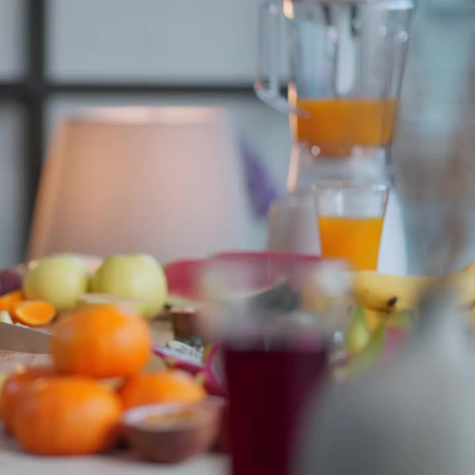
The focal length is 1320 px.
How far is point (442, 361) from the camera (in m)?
0.627
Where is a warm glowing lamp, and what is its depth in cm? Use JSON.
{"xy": [143, 184], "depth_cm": 173.3}
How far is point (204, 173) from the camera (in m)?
1.730
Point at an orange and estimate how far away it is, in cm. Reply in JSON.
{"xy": [67, 417], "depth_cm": 80.3}
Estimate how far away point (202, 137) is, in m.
1.713
